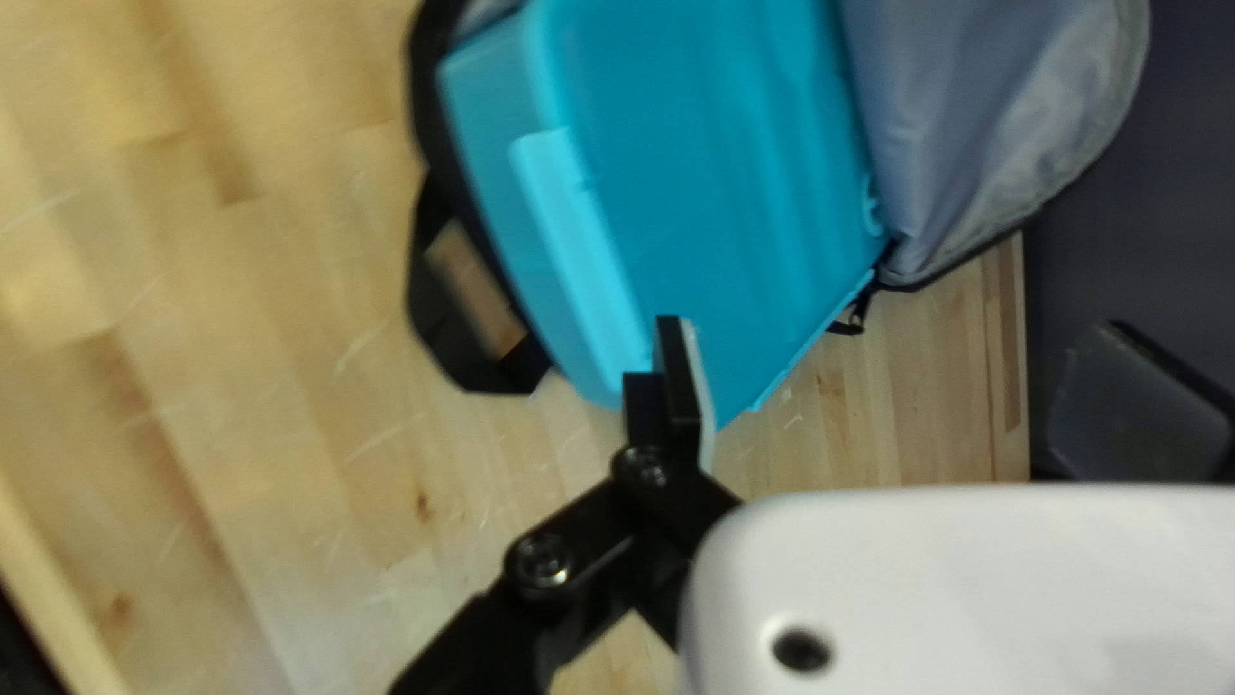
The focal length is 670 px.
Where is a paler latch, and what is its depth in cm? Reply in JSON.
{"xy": [567, 219], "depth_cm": 23.5}
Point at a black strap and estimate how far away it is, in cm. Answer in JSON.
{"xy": [469, 368], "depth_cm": 35.0}
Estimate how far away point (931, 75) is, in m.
0.32
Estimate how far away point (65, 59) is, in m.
0.26
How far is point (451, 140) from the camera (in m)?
0.26
